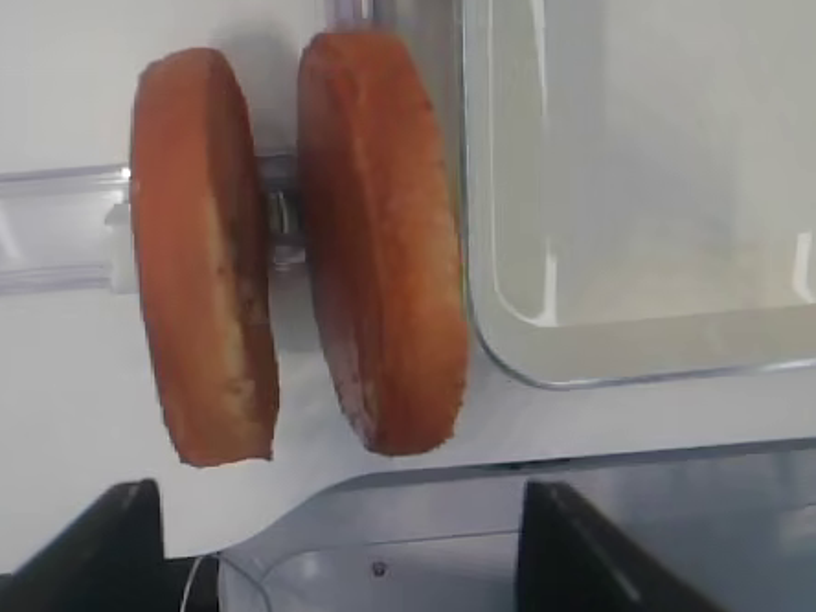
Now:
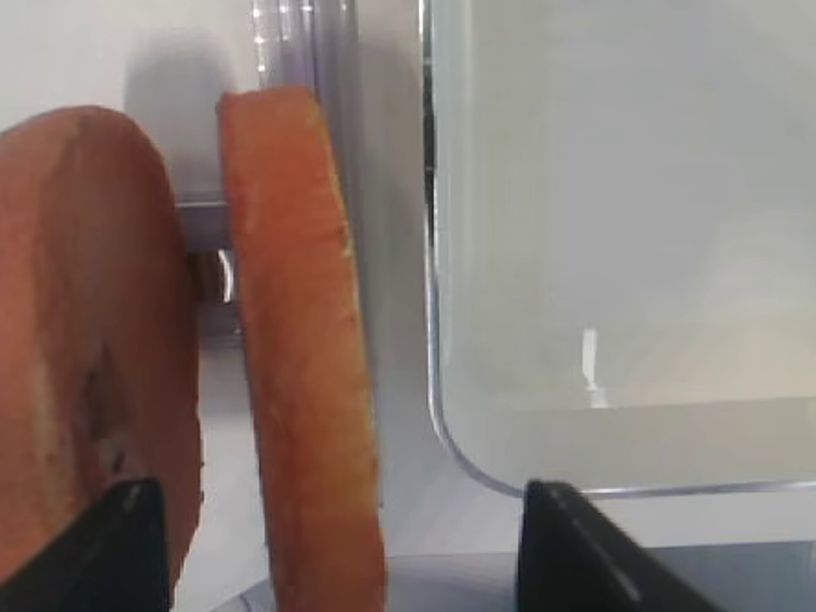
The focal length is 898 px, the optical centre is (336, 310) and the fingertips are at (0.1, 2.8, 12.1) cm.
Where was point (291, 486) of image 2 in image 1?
[400, 279]
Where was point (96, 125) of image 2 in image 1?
[219, 61]
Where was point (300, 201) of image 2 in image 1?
[395, 85]
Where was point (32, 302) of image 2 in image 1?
[205, 157]
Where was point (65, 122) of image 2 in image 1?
[202, 53]
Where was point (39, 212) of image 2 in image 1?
[204, 100]
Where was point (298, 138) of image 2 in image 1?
[386, 48]
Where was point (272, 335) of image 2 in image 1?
[381, 174]
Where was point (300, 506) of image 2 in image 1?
[407, 295]
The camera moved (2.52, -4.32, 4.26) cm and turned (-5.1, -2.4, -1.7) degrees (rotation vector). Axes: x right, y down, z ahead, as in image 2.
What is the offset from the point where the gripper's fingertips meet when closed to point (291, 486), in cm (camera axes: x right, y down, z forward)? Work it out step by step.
In image 1: (400, 279)
Lens distortion: small
Without the rotation = (400, 279) rotated by (5.1, 2.4, 1.7) degrees = (441, 201)
Parallax in y = 201 - 486 = -285 px
Pixels from centre = 201 - 310 = -109 px
Depth = (focal length × move down - pixels from centre × move ahead) / parallax = (898 × (-4.32) - (-109) × 4.26) / (-285) = (-3879.36 - (-464.34)) / (-285) = -3415.02 / (-285) = 12.0 cm
Right of the camera = (x - centre x) × depth / focal length = (291 - 336) × 12.0 / 898 = -0.6 cm
Down from the camera = (y - centre y) × depth / focal length = (486 - 310) × 12.0 / 898 = 2.4 cm
From the fingertips = (right, down, depth) - fingertips = (-0.6, 2.4, 12.0) - (0.1, 2.8, 12.1) = (-0.7, -0.4, -0.1) cm
Between the fingers? yes
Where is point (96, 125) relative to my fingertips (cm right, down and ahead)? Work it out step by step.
In image 1: (219, 61)
Lens distortion: small
Without the rotation = (219, 61) rotated by (5.1, 2.4, 1.7) degrees = (263, -29)
Parallax in x = 263 - 96 = 167 px
Pixels from centre = 263 - 336 = -73 px
Depth = (focal length × move right - pixels from centre × move ahead) / parallax = (898 × 2.52 - (-73) × 4.26) / 167 = (2262.96 - (-310.98)) / 167 = 2573.94 / 167 = 15.4 cm
Right of the camera = (x - centre x) × depth / focal length = (96 - 336) × 15.4 / 898 = -4.1 cm
Down from the camera = (y - centre y) × depth / focal length = (125 - 310) × 15.4 / 898 = -3.2 cm
From the fingertips = (right, down, depth) - fingertips = (-4.1, -3.2, 15.4) - (0.1, 2.8, 12.1) = (-4.2, -6.0, 3.3) cm
Between the fingers? no
